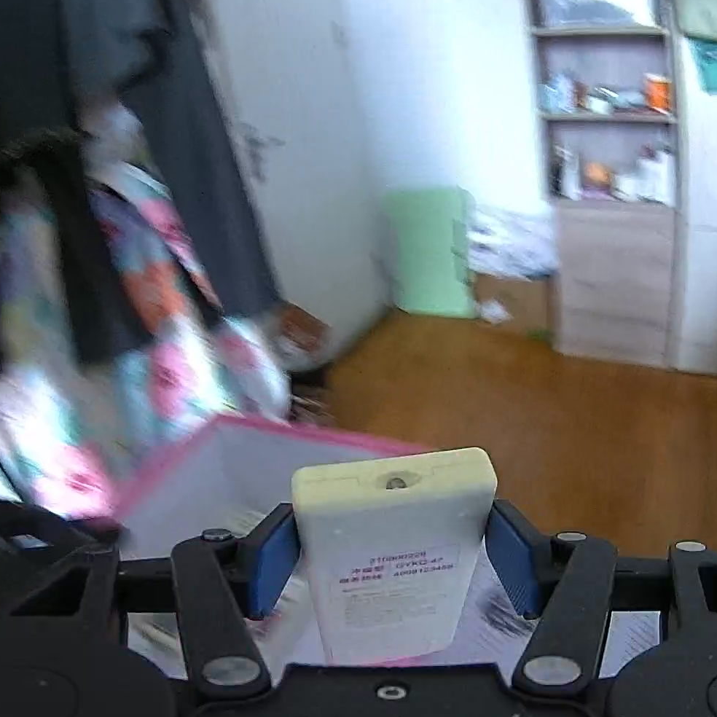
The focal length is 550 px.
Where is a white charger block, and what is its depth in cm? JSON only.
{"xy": [391, 532], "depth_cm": 12.2}
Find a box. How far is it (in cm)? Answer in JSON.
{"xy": [516, 305], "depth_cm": 215.7}
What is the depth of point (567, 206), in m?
1.739
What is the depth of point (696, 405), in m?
1.647
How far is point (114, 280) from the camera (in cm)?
94.0
